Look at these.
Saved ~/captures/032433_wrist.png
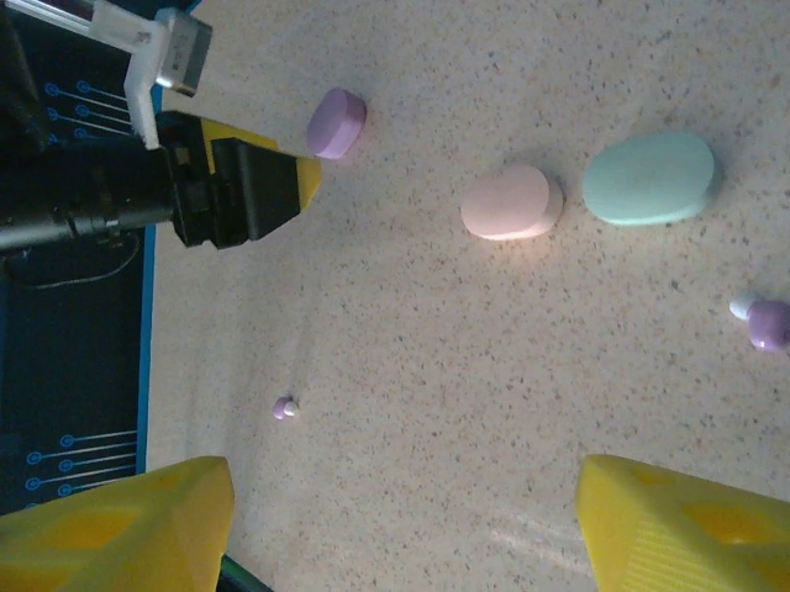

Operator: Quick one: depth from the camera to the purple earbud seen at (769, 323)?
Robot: 20.0 cm
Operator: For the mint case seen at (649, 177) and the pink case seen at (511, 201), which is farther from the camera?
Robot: the pink case
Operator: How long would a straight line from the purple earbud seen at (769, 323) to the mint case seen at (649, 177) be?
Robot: 8.1 cm
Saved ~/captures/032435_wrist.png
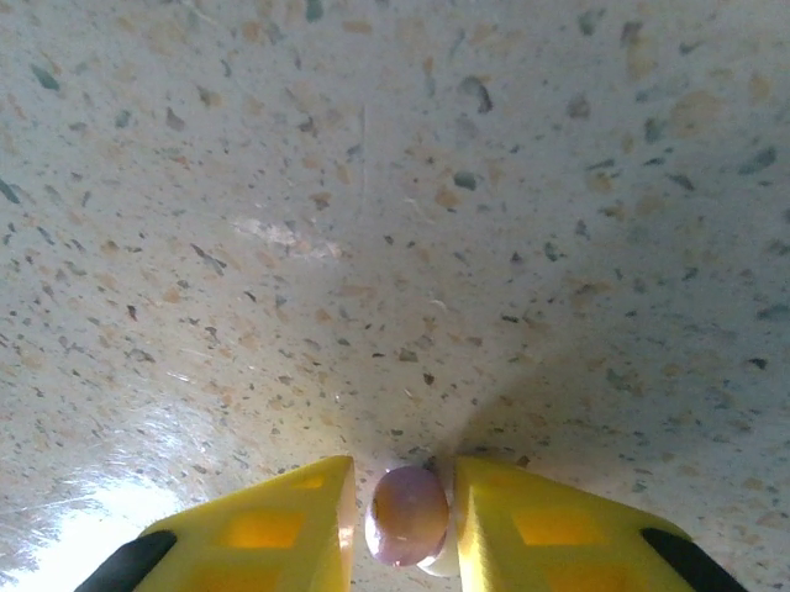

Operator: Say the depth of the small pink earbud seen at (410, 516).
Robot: 8.9 cm
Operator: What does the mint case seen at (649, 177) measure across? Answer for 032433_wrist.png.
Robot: 4.2 cm
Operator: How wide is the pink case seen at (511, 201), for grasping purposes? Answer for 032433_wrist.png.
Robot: 6.0 cm
